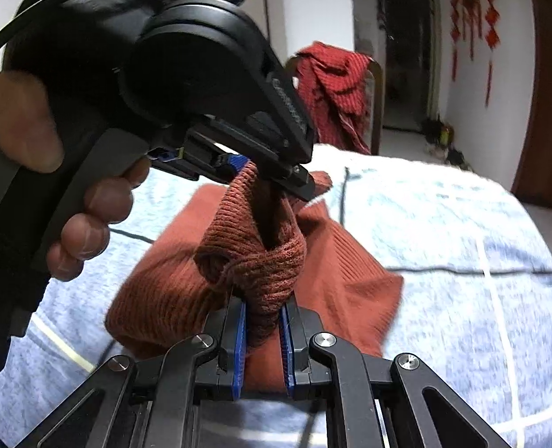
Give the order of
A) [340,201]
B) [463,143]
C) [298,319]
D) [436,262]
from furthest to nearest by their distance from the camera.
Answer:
[463,143] → [340,201] → [436,262] → [298,319]

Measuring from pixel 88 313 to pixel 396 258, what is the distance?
29.7cm

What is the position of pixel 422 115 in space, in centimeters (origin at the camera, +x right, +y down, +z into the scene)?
(189.8, -137.9, 294.1)

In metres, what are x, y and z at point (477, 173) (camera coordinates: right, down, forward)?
(1.882, -0.456, 1.988)

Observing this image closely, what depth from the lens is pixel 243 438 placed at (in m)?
0.12

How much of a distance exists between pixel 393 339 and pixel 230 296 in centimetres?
14.0

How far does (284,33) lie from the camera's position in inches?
53.85

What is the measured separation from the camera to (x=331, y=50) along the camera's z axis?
35.43 inches

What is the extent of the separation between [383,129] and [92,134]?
3318 millimetres

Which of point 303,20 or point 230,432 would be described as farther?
point 303,20

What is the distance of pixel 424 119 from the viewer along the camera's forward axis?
9.420 ft

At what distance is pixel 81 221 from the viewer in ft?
0.22

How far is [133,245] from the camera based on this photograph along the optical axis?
0.881 ft

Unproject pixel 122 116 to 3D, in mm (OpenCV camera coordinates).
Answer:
(-48, -34, 71)

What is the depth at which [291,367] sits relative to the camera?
7.3cm

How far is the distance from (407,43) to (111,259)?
3.60 meters

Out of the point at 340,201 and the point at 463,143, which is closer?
the point at 340,201

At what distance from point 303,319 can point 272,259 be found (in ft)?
0.09

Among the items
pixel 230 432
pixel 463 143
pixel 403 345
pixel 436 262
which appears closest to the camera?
pixel 230 432

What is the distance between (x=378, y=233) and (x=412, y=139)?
292.5 centimetres

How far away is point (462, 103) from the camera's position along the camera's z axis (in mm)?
2119

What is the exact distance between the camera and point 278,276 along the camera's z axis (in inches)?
4.09

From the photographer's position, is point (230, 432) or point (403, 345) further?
point (403, 345)
